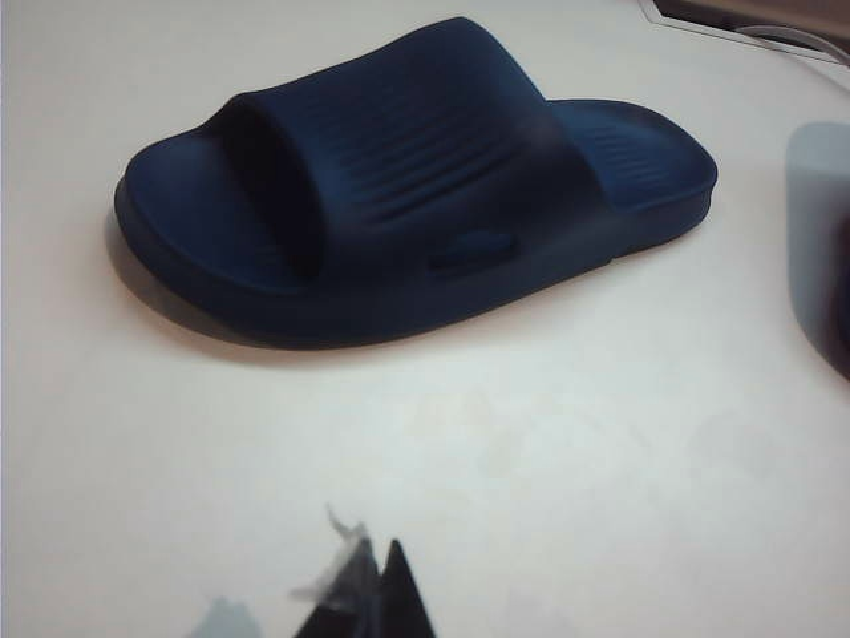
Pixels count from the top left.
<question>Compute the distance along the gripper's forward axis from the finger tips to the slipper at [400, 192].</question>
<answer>~13.1 centimeters.</answer>
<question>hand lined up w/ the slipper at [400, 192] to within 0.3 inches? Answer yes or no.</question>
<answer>No.</answer>
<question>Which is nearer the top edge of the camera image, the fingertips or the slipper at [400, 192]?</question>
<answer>The slipper at [400, 192].</answer>
